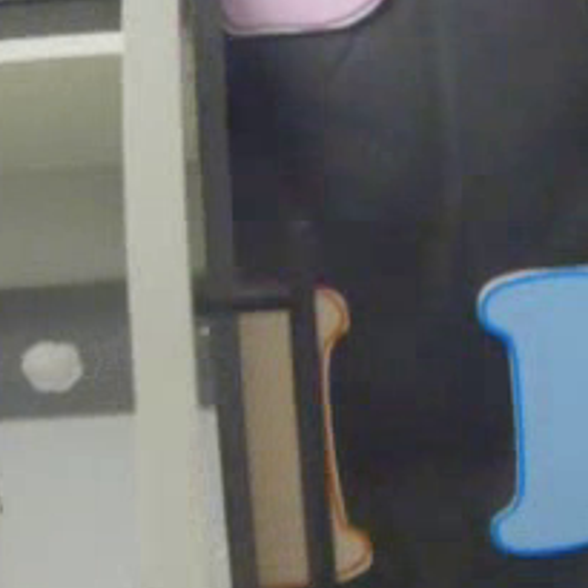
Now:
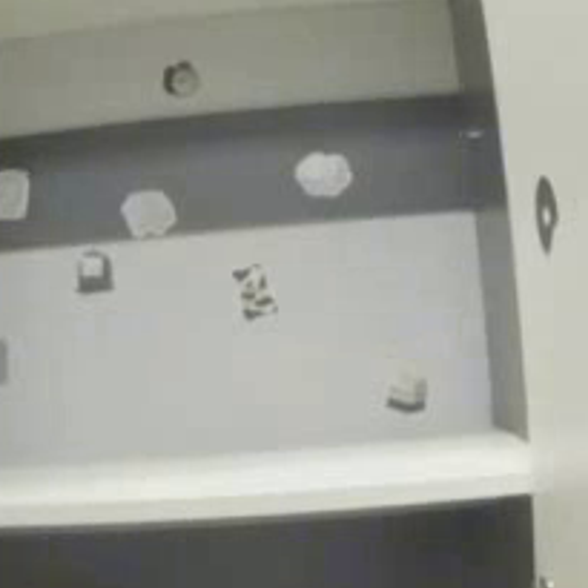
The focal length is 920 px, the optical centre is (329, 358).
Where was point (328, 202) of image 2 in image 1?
[57, 396]
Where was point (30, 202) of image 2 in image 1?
out of view
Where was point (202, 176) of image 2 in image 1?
out of view
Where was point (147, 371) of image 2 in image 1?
out of view
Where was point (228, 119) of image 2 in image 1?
out of view
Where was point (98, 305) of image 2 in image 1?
out of view
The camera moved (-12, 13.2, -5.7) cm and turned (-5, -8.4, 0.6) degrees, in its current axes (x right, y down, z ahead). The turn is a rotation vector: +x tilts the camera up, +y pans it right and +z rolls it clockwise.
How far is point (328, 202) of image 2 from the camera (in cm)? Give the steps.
In image 1: (57, 396)
Lens distortion: too large to triangulate
Depth by eye ≈ 84.3 cm
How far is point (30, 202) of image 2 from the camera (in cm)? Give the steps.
In image 1: out of view, so can't triangulate
Depth by eye ≈ 84.5 cm
